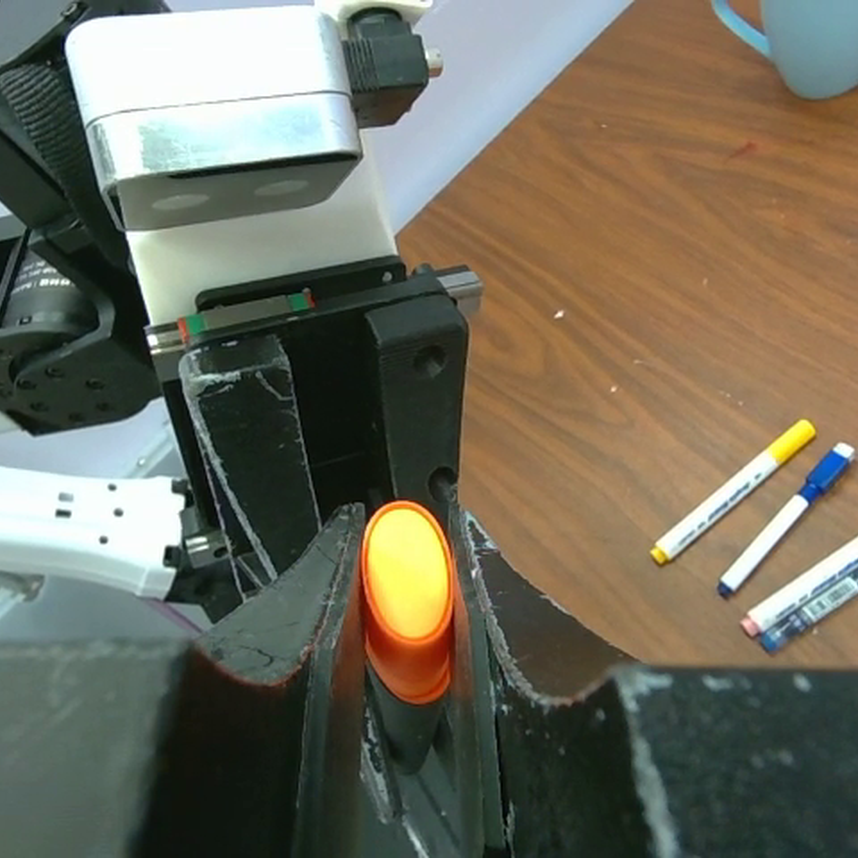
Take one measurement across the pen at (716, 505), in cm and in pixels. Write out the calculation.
Physical size ≈ 12.4 cm
Opposite edges: (654, 559), (811, 424)
Apparent size = √((811 - 654)² + (559 - 424)²) = 207 px
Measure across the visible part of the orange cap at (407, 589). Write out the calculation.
Physical size ≈ 3.3 cm
Opposite edges: (407, 503), (407, 701)
Apparent size = 701 - 503 = 198 px
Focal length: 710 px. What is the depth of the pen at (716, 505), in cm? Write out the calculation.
Depth = focal length × physical size / apparent size = 710 × 12.4 / 207 = 42.5 cm
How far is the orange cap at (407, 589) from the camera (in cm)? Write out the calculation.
Depth = focal length × physical size / apparent size = 710 × 3.3 / 198 = 11.8 cm
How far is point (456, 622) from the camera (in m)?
0.086
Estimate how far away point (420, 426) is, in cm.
16.3
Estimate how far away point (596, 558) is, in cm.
45.7
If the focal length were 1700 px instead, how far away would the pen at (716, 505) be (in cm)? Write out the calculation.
Depth = focal length × physical size / apparent size = 1700 × 12.4 / 207 = 101.8 cm
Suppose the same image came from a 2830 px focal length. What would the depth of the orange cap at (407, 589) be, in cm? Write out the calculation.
Depth = focal length × physical size / apparent size = 2830 × 3.3 / 198 = 47.2 cm
